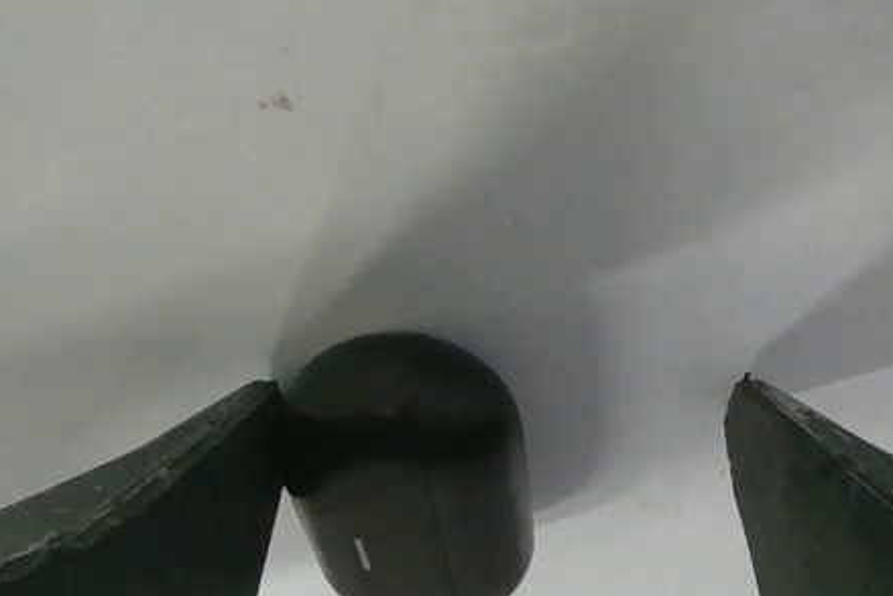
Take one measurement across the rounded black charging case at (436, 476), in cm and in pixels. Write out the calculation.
True size ~ 4.0 cm
Opposite edges: (292, 493), (525, 467)
Size in pixels = sqrt((525 - 292)**2 + (493 - 467)**2) = 234 px
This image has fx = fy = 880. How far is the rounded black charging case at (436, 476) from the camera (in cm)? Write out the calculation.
Depth = focal length * true size / size in pixels = 880 * 4.0 / 234 = 15.0 cm
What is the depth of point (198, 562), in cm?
10.6
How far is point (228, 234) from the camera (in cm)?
12.8
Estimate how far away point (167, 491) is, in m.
0.097
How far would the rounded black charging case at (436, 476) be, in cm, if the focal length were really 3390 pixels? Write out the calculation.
Depth = focal length * true size / size in pixels = 3390 * 4.0 / 234 = 57.9 cm
